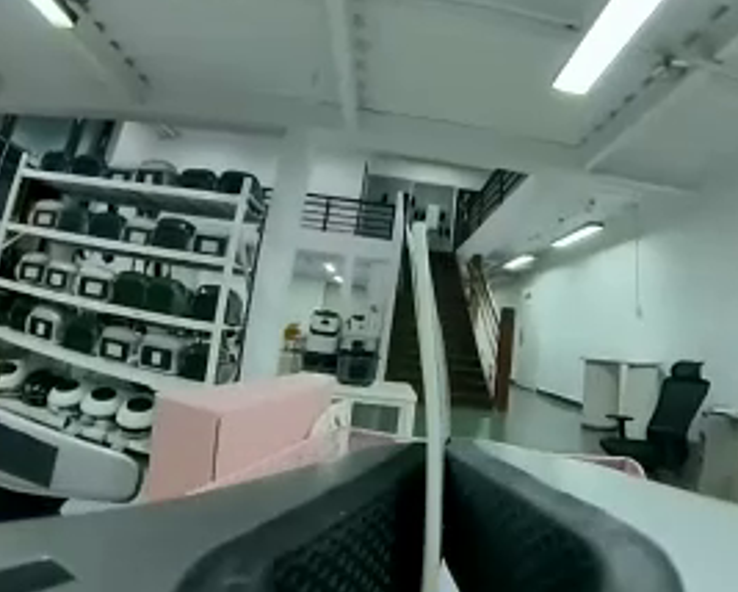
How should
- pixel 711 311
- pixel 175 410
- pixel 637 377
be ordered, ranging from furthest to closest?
pixel 637 377, pixel 711 311, pixel 175 410

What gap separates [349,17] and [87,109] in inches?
110.08

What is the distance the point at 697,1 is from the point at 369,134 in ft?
8.10

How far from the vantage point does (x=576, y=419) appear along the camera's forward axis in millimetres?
4043

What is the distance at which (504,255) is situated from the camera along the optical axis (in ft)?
19.01

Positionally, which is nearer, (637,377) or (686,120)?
(686,120)

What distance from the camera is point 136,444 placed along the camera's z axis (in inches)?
107.00

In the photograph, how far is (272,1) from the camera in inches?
81.93

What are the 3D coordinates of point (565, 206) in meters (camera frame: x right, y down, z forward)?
(2.289, -1.027, 4.443)

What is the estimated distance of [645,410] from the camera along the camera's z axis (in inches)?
128.15

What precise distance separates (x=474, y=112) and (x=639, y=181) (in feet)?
5.42

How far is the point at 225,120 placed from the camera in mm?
3240

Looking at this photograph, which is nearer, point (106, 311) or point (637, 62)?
point (637, 62)

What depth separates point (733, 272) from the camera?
8.397 ft

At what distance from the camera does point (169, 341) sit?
287.3cm

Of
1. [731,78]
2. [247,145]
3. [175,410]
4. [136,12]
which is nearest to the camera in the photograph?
[175,410]

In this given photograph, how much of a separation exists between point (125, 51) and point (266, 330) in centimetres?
240.8

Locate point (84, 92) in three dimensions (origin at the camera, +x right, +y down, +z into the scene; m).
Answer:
(-2.684, -1.738, 3.284)

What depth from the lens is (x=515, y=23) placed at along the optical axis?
1909mm

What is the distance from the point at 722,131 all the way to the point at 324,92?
3.19m

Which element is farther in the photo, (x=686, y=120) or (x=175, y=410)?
(x=686, y=120)

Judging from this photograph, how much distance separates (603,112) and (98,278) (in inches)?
153.95

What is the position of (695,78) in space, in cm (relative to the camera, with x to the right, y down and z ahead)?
(179.4, -118.2, 167.7)
